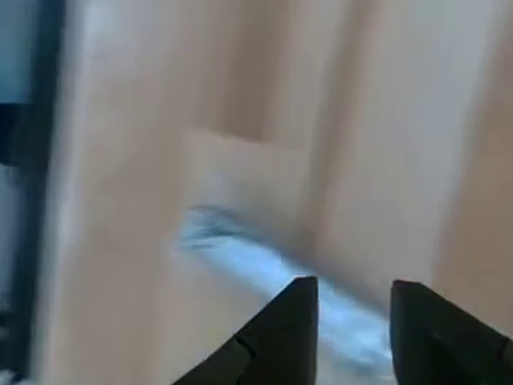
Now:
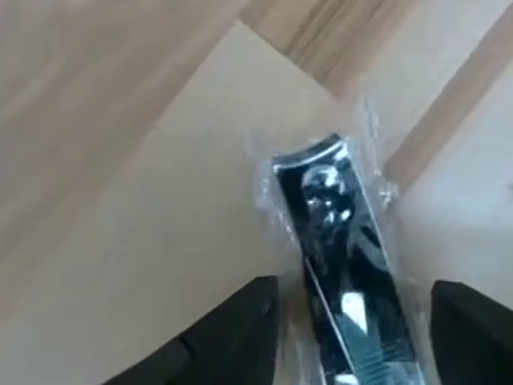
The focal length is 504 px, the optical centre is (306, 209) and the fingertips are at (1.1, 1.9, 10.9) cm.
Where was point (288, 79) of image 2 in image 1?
[238, 149]
